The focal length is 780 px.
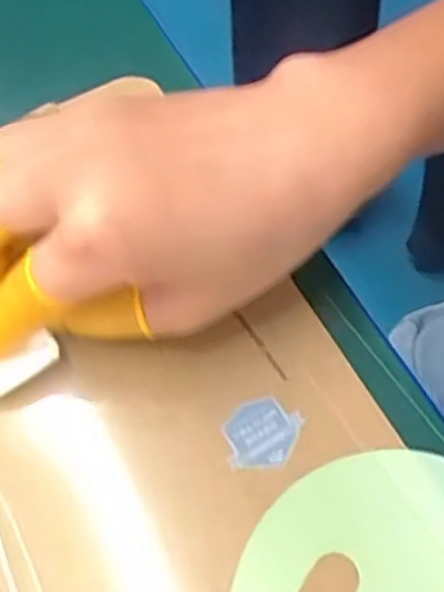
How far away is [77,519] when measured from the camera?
0.240 meters

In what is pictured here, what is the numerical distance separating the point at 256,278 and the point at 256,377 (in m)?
0.038

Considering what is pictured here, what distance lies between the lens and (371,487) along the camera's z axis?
9.31 inches

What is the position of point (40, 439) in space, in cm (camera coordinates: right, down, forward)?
(-5.6, 4.4, 24.8)

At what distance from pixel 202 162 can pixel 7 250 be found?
0.066 m

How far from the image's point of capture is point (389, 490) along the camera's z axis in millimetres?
236

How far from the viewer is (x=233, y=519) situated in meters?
0.235

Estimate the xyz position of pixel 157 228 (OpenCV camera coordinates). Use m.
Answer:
(-0.017, -0.019, 0.211)

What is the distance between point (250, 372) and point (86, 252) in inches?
3.00

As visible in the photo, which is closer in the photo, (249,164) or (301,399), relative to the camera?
(249,164)

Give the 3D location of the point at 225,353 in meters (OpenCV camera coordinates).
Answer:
(0.001, 0.018, 0.258)

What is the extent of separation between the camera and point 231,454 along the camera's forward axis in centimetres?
24.4

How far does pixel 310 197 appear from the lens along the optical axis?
0.226 metres

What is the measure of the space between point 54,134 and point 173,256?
0.160 ft

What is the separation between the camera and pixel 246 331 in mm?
261

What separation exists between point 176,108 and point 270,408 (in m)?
0.098

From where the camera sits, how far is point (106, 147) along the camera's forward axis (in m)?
0.214

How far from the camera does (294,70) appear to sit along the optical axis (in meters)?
0.247

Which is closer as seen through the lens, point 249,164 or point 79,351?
point 249,164

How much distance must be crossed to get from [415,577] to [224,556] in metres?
0.054
